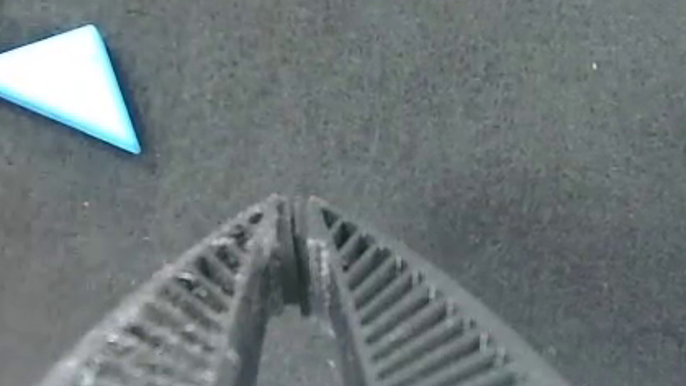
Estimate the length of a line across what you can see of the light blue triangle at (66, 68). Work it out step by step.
Physical span ≈ 2.4 cm
Endpoints: (46, 116), (84, 27)
Span in pixels = √((84 − 46)² + (116 − 27)²) = 97 px
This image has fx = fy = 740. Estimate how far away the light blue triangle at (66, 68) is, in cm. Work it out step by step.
Distance = focal length × physical span ÷ span in pixels = 740 × 2.4 ÷ 97 = 18.3 cm
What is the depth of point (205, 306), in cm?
10.1
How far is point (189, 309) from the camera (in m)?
0.101
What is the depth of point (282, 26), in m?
0.196
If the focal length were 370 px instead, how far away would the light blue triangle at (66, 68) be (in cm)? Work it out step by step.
Distance = focal length × physical span ÷ span in pixels = 370 × 2.4 ÷ 97 = 9.2 cm
